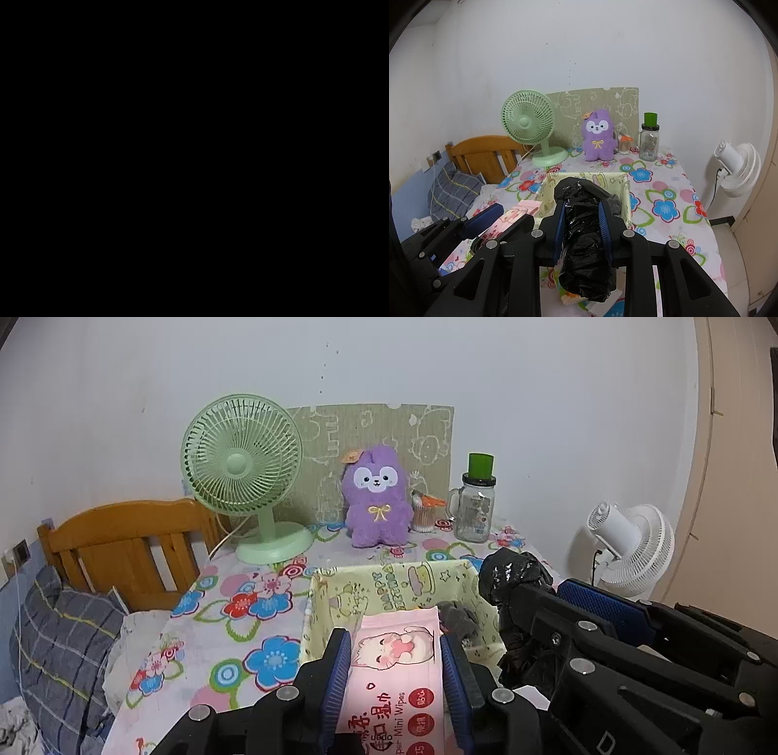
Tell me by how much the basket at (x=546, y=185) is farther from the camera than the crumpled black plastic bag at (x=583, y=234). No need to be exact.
25 centimeters farther.
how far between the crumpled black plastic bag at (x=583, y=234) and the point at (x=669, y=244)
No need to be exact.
roughly 6 centimeters
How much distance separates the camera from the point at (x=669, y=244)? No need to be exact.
6 centimeters.
